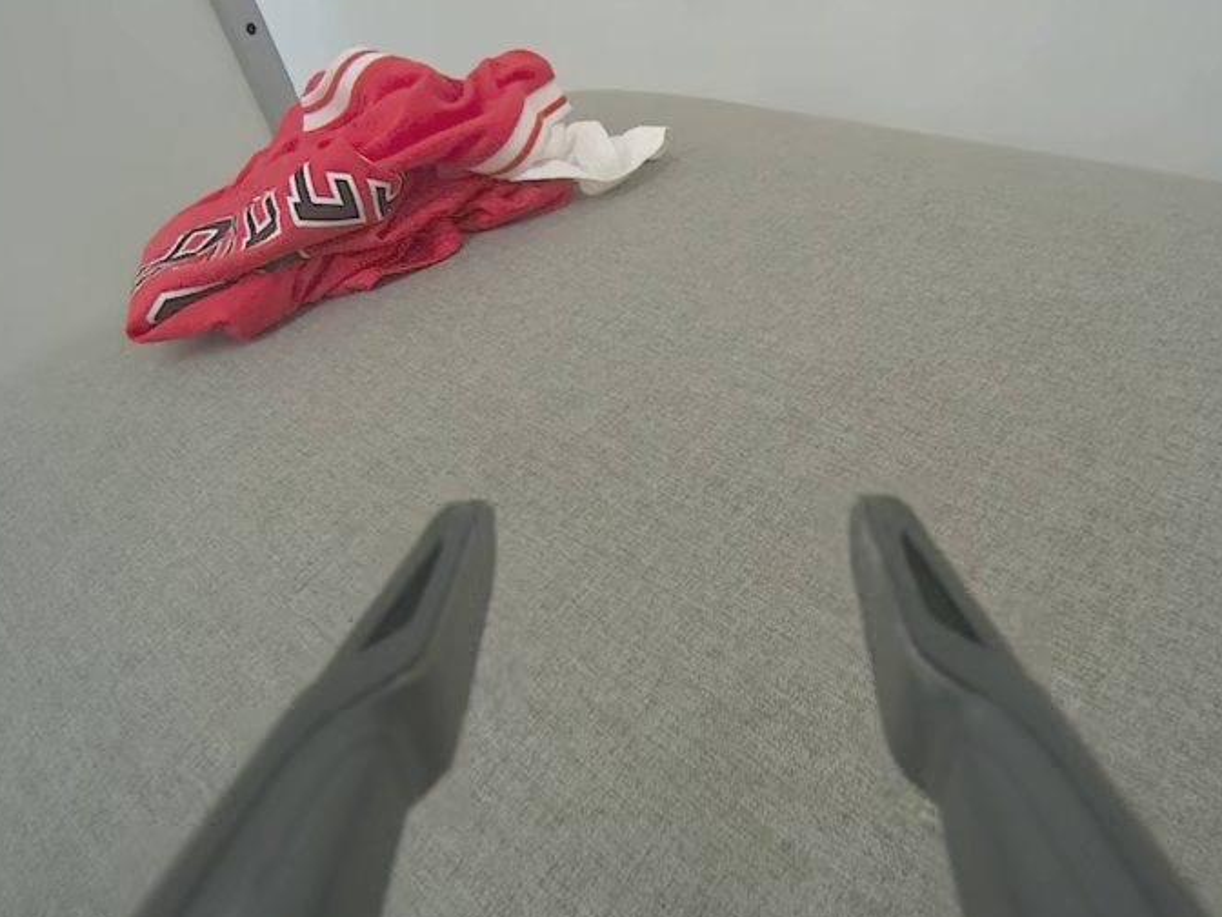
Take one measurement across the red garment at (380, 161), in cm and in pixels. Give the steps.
Physical span ~ 21.4 cm
Opposite edges: (144, 256), (559, 90)
Span in the image = sqrt((559 - 144)**2 + (256 - 90)**2) = 447 px
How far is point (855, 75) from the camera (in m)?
0.610
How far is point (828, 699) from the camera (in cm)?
19.2
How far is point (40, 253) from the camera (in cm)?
88.9
